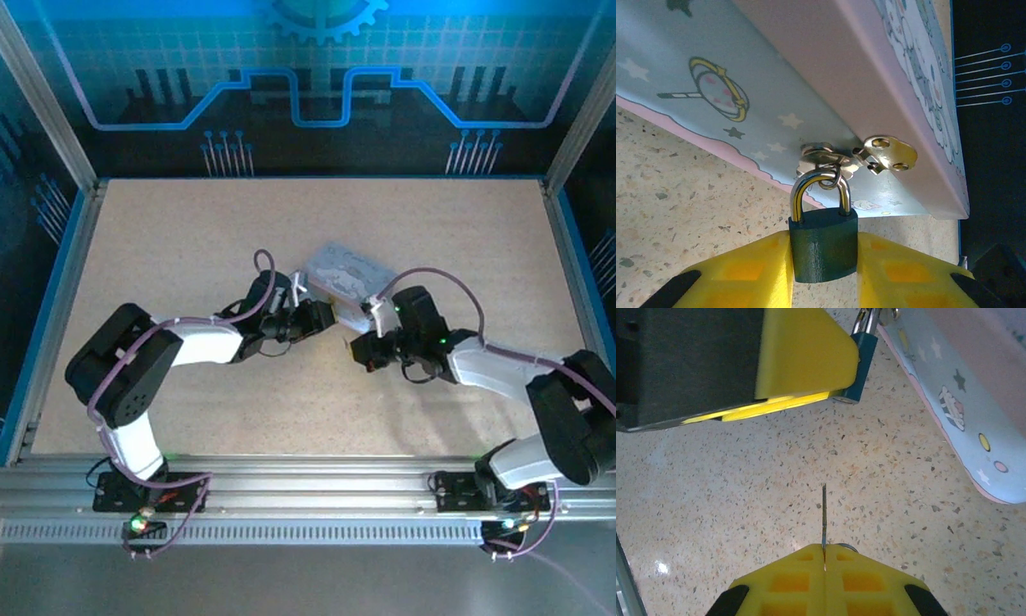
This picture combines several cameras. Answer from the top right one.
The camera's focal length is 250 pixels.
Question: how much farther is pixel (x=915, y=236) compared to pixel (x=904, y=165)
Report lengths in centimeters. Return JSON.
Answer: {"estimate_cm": 25.6}

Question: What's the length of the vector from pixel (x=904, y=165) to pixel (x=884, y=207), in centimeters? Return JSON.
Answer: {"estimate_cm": 6.6}

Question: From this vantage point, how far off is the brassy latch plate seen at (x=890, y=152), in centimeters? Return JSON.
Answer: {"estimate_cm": 7.6}

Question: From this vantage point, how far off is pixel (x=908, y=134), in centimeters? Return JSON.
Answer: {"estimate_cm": 6.8}

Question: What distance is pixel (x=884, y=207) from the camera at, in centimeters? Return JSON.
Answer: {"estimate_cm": 14.1}

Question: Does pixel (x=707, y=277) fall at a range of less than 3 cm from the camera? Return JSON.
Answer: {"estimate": false}

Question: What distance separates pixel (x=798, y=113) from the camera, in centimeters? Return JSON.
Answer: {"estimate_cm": 7.0}

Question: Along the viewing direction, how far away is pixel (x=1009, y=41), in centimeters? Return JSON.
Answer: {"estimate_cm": 51.7}

